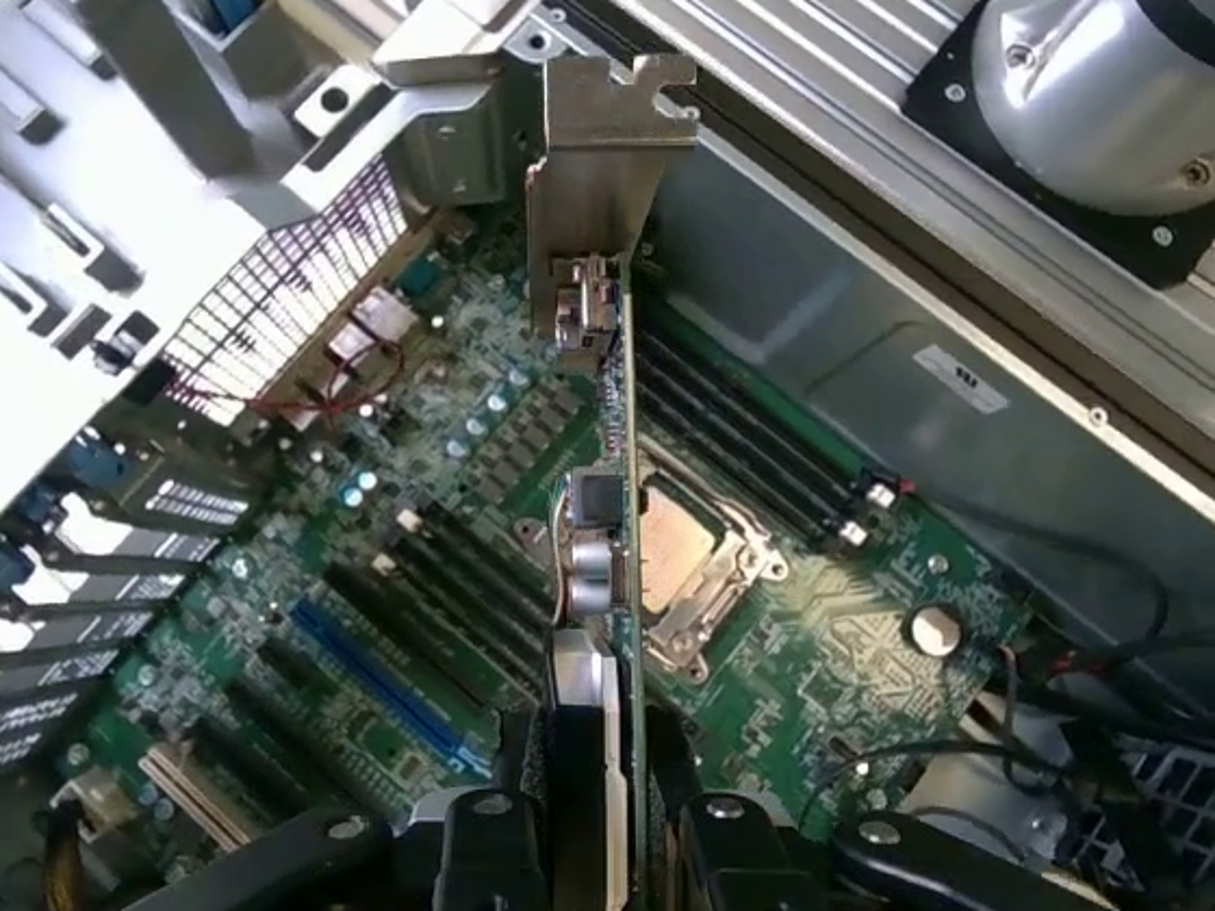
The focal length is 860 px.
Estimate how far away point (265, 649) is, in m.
0.356
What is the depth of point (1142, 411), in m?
0.227
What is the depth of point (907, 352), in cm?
27.1
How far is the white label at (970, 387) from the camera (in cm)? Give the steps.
Physical span ≈ 3.0 cm
Opposite edges: (921, 349), (998, 409)
Span in pixels = sqrt((998 - 921)^2 + (409 - 349)^2) = 98 px
Distance from the camera = focal length * physical span / span in pixels = 860 * 3.0 / 98 = 26.3 cm
